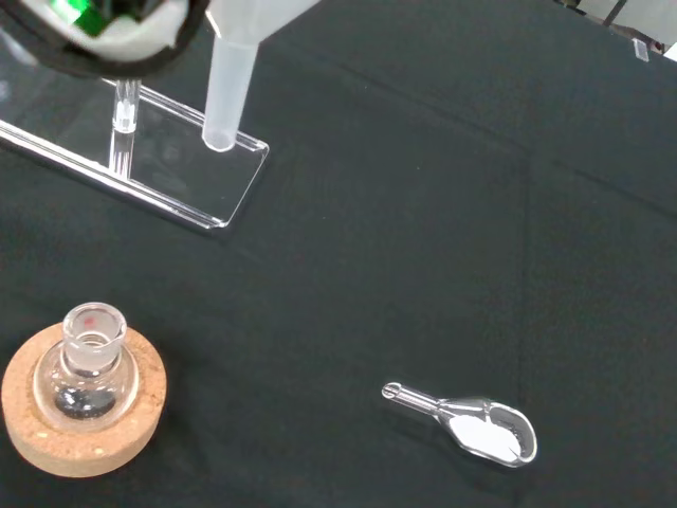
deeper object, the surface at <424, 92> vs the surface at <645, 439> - the surface at <424, 92>
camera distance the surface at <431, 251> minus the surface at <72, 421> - 7.8 inches
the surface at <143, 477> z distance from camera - 13.7 inches
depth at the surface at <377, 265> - 19.4 inches
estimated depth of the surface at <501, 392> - 18.2 inches
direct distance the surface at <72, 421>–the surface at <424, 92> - 18.1 inches
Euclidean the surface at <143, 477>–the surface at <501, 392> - 9.8 inches
